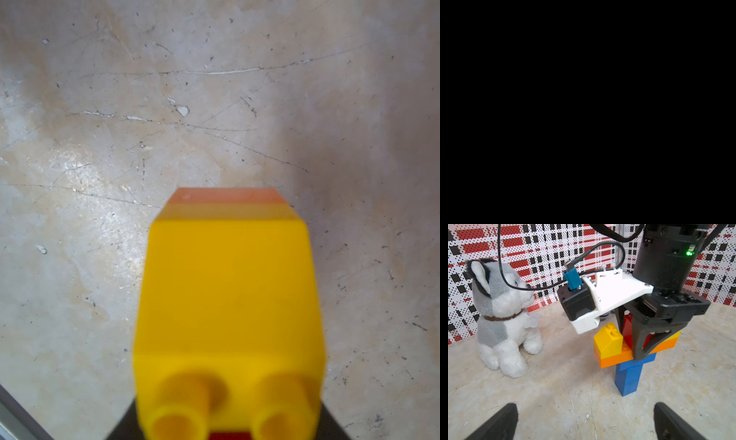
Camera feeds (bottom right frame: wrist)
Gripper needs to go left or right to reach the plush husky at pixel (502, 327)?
Left

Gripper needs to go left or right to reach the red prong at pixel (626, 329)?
Right

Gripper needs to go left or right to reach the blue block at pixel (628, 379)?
Right

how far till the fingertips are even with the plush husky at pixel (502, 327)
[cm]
21 cm

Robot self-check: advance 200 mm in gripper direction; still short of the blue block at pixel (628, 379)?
No

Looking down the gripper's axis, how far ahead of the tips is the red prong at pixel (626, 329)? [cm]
13 cm

